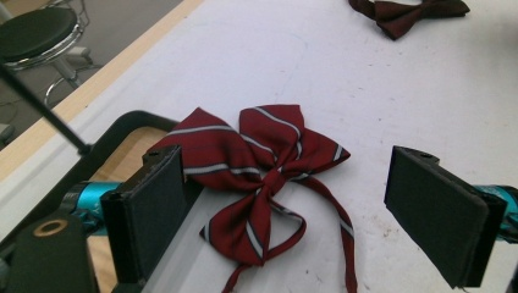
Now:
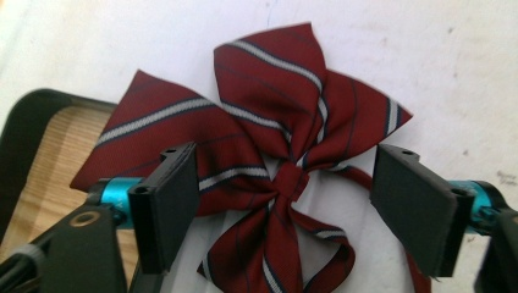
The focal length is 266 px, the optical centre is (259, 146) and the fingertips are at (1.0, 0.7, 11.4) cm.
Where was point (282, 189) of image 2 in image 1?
[267, 181]
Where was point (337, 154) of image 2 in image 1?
[302, 168]
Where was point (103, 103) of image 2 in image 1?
[171, 122]
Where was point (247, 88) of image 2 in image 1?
[256, 128]
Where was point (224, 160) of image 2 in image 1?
[234, 161]
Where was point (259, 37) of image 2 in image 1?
[269, 107]
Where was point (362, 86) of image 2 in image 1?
[323, 137]
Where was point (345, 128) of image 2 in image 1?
[309, 156]
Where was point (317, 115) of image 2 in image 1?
[294, 147]
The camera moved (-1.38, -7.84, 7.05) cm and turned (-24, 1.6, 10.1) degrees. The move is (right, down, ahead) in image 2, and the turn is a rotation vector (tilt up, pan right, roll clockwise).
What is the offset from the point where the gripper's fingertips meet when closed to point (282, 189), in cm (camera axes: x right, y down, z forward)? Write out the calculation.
Match in image 1: (267, 181)
Lens distortion: small
Without the rotation = (267, 181) rotated by (24, -1.6, -10.1) degrees = (256, 66)
Disparity in y = 66 - 189 = -123 px
Pixels from centre = 66 - 146 = -80 px
Depth = (focal length * move down - pixels from centre * move ahead) / disparity = (266 * (-7.84) - (-80) * 7.05) / (-123) = (-2085.44 - (-564)) / (-123) = -1521.44 / (-123) = 12.4 cm
Right of the camera = (x - centre x) * depth / focal length = (282 - 259) * 12.4 / 266 = 1.1 cm
Down from the camera = (y - centre y) * depth / focal length = (189 - 146) * 12.4 / 266 = 2.0 cm
Offset = (right, down, depth) - fingertips = (1.1, 2.0, 12.4) - (1.0, 0.7, 11.4) = (0.1, 1.3, 1.0) cm
Between the fingers? maybe
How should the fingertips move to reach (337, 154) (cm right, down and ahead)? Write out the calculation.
Match in image 1: (302, 168)
Lens distortion: small
Without the rotation = (302, 168) rotated by (24, -1.6, -10.1) degrees = (290, 46)
Disparity in y = 46 - 154 = -108 px
Pixels from centre = 46 - 146 = -100 px
Depth = (focal length * move down - pixels from centre * move ahead) / disparity = (266 * (-7.84) - (-100) * 7.05) / (-108) = (-2085.44 - (-705)) / (-108) = -1380.44 / (-108) = 12.8 cm
Right of the camera = (x - centre x) * depth / focal length = (337 - 259) * 12.8 / 266 = 3.8 cm
Down from the camera = (y - centre y) * depth / focal length = (154 - 146) * 12.8 / 266 = 0.4 cm
Offset = (right, down, depth) - fingertips = (3.8, 0.4, 12.8) - (1.0, 0.7, 11.4) = (2.8, -0.3, 1.4) cm
Between the fingers? maybe
